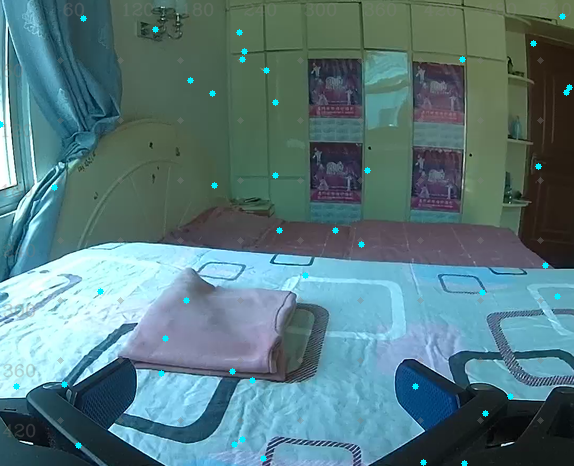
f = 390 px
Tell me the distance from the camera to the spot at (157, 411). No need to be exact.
0.43 meters

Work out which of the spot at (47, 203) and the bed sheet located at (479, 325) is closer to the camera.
the bed sheet located at (479, 325)

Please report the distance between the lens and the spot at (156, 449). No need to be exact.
0.37 meters

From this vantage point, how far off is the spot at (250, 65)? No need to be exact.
2.74 meters

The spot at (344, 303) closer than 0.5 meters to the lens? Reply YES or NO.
NO

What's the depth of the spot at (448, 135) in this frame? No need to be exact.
2.62 meters

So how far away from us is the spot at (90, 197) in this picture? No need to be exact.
1.36 meters

